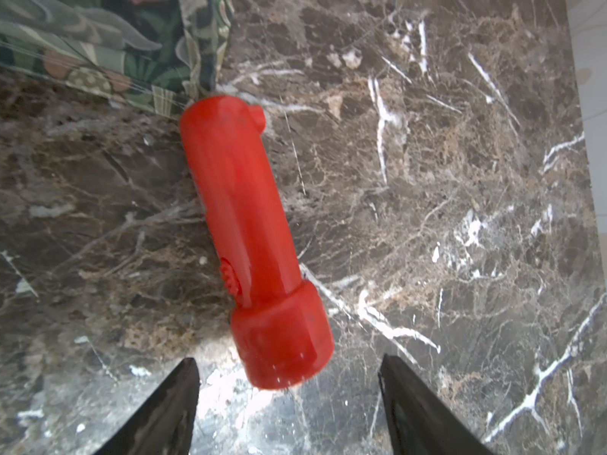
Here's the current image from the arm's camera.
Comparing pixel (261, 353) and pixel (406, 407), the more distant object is pixel (261, 353).
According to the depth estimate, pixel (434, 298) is 20.1 centimetres from the camera.
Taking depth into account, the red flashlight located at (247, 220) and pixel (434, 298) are 16.4 centimetres apart.
